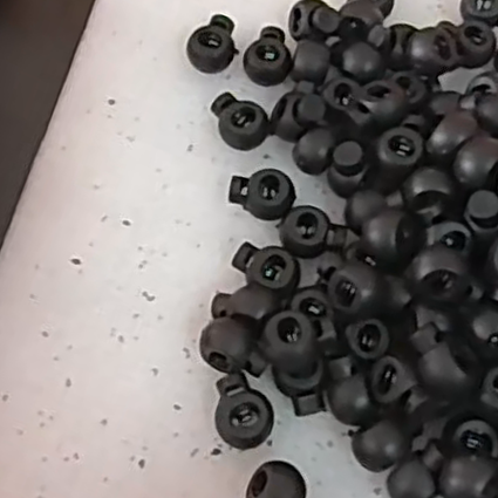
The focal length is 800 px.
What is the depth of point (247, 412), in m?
0.240
